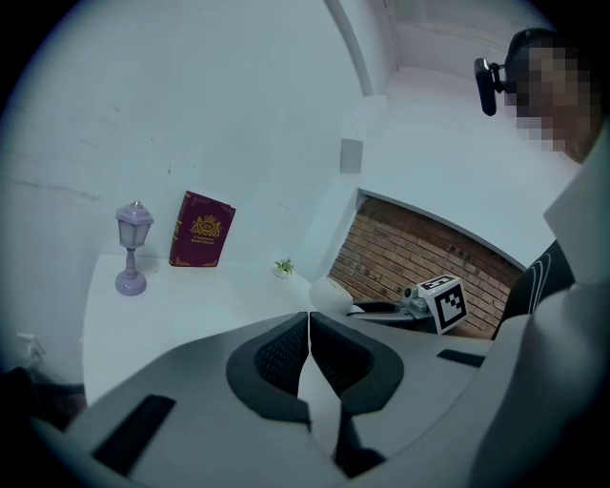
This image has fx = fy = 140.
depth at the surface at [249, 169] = 455 millimetres
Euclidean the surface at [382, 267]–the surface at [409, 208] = 432 millimetres
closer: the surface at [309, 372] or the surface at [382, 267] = the surface at [309, 372]
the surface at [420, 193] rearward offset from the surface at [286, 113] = 271 millimetres
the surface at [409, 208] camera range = 793 millimetres
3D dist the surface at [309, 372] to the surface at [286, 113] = 809 millimetres
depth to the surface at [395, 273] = 873 millimetres
